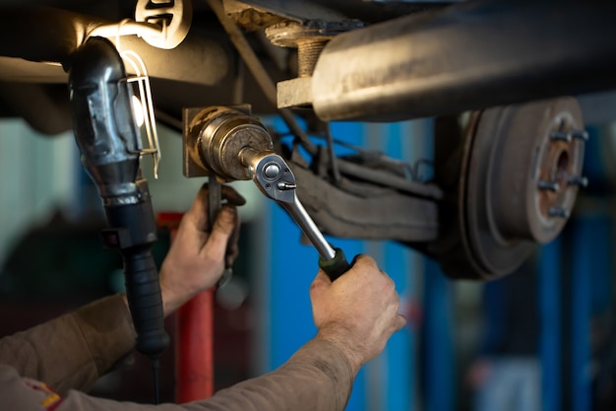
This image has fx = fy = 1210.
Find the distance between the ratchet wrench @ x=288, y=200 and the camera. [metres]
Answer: 1.350 m
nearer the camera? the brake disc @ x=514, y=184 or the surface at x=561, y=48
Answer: the surface at x=561, y=48
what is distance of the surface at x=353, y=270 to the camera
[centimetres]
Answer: 140.7 cm
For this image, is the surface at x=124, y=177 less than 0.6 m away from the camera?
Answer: nope
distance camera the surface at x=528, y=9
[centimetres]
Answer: 106.4 cm
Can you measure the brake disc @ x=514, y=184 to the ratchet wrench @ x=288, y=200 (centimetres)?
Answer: 48.1 cm
